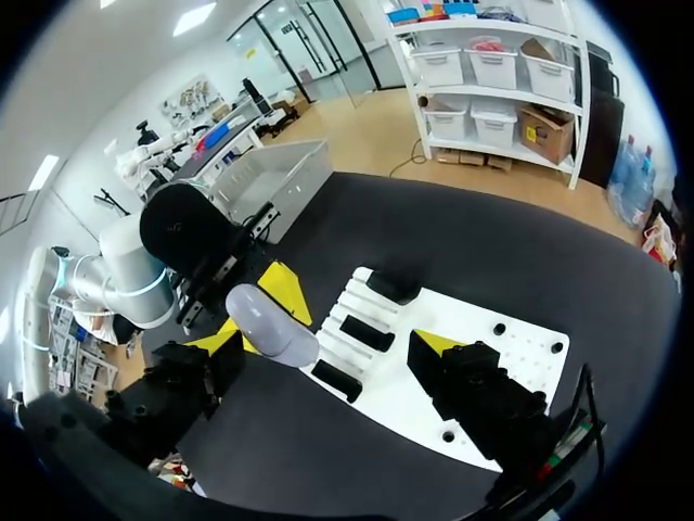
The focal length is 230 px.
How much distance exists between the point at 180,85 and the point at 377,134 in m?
3.687

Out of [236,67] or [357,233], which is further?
[236,67]

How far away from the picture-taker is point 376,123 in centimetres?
216.8

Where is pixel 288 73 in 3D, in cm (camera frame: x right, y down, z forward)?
(-84.3, -340.0, 329.1)

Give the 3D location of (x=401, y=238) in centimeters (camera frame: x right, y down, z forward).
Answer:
(9.7, -2.1, 31.6)

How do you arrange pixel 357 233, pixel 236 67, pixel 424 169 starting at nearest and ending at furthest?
1. pixel 357 233
2. pixel 424 169
3. pixel 236 67

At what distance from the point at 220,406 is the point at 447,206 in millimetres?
470

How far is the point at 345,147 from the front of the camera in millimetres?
2107

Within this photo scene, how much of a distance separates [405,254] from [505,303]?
150 mm

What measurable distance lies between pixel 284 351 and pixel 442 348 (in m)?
0.075

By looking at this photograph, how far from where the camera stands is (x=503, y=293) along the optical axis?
0.685 ft

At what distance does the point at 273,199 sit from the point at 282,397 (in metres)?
0.313

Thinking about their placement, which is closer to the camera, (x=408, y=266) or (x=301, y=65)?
(x=408, y=266)

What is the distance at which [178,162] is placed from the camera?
8.654 feet

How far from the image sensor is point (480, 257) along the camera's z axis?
0.246 meters

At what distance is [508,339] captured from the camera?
0.575 feet

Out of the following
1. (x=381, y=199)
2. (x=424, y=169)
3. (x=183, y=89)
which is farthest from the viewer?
(x=183, y=89)

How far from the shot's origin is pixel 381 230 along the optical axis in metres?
0.340

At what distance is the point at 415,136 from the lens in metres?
1.751

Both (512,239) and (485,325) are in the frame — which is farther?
(512,239)

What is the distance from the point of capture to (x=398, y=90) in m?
2.571

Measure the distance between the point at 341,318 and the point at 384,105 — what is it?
2909 mm

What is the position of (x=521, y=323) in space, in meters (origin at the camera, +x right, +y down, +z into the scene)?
(0.200, 0.076, 0.175)
